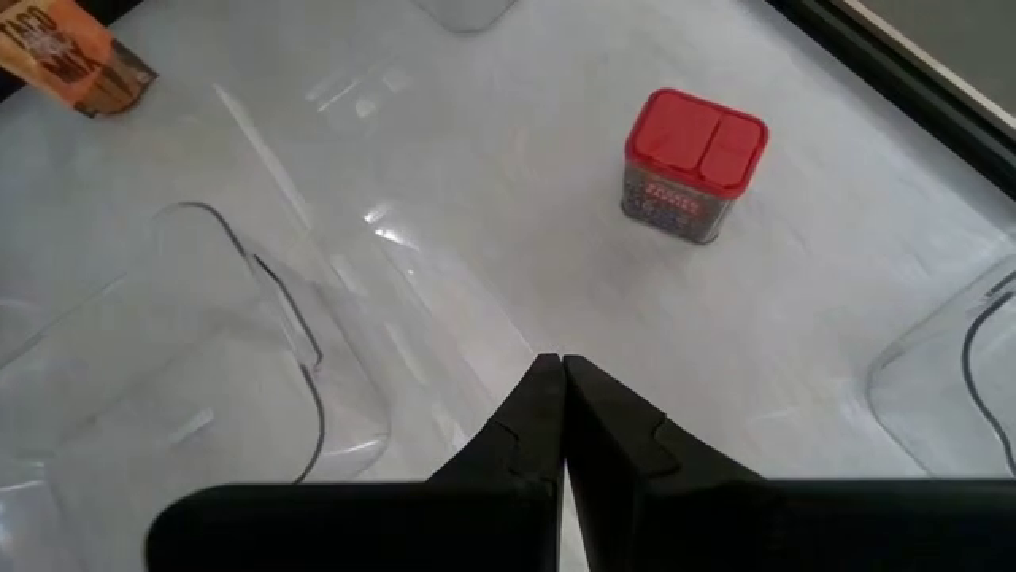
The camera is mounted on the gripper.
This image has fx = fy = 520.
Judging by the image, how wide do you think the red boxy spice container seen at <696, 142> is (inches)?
2.5
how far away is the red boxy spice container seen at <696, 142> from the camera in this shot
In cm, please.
26.6
